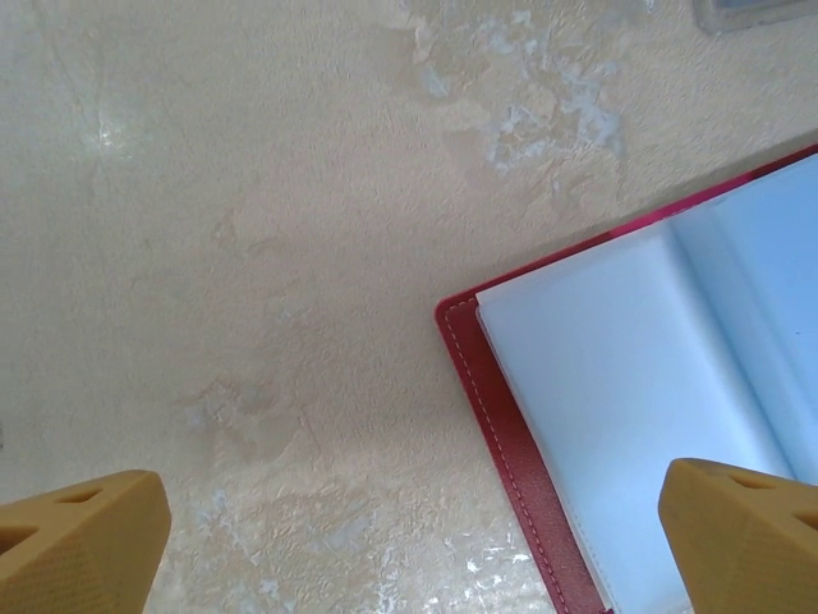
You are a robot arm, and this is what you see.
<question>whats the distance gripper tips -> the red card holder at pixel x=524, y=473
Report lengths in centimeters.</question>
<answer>7.1 cm</answer>
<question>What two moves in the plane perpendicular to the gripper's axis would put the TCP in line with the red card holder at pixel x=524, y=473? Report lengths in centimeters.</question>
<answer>right 3.6 cm, down 4.1 cm</answer>
